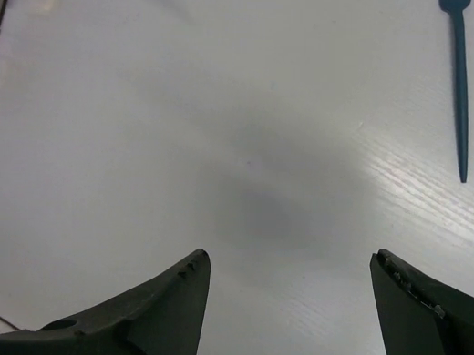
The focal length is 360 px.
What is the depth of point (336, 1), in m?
0.282
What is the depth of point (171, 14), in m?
0.302
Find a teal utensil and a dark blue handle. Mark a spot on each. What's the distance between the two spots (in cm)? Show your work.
Teal utensil: at (451, 3), depth ≈ 26.6 cm
Dark blue handle: at (461, 98), depth ≈ 27.0 cm
Gap in the image plane ≈ 7.2 cm
Depth gap = 27.0 - 26.6 = 0.4 cm
Distance = √(gap in the image plane² + depth gap²) = √(7.2² + 0.4²) = 7.2 cm
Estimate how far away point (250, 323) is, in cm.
32.1
